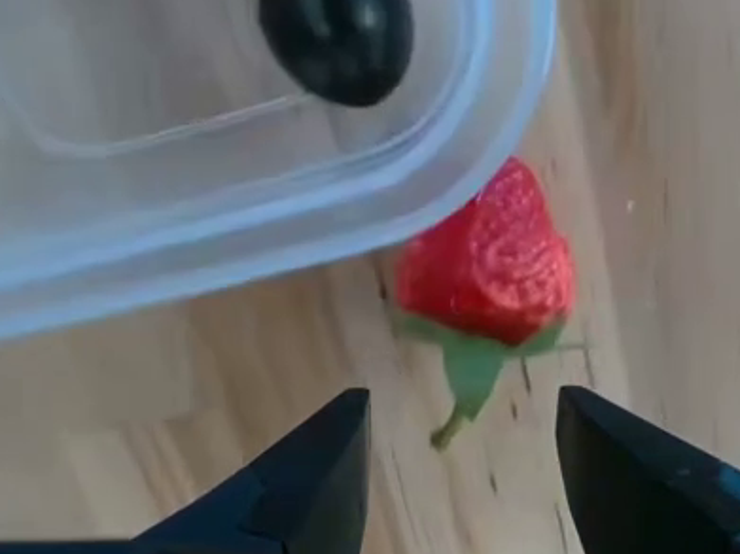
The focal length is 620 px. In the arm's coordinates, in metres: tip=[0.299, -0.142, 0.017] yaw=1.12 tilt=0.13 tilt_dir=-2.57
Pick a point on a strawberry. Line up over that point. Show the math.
Strawberry: pixel (491, 267)
Where the gripper would land: (475, 359)
Offset right in the picture ~ 0.001 m
Offset up in the picture ~ 0.027 m
Picture right, in the arm's axes = (cos(yaw), sin(yaw)) = (cos(1.12), sin(1.12)) = (0.436, 0.900)
Picture up, in the arm's axes = (-sin(yaw), cos(yaw)) = (-0.900, 0.436)
Move = offset right * picture right + offset up * picture up = 0.001 * (0.436, 0.900) + 0.027 * (-0.900, 0.436) = (-0.024, 0.013) m
Target = tip + move = (0.299, -0.142) + (-0.024, 0.013) = (0.275, -0.129) m
Length of the move = sqrt((-0.024)**2 + 0.013**2) = 0.027 m
Lined up to begin with (within 0.02 m)? 0.027 >= 0.02, so no
